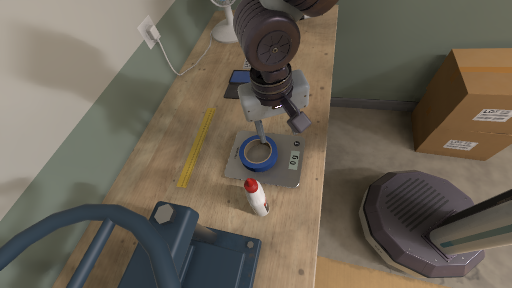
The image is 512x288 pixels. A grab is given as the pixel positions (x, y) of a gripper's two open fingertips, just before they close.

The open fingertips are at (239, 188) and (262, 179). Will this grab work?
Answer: Yes

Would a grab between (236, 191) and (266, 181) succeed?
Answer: Yes

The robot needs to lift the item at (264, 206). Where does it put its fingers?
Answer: [[236, 195], [266, 177]]

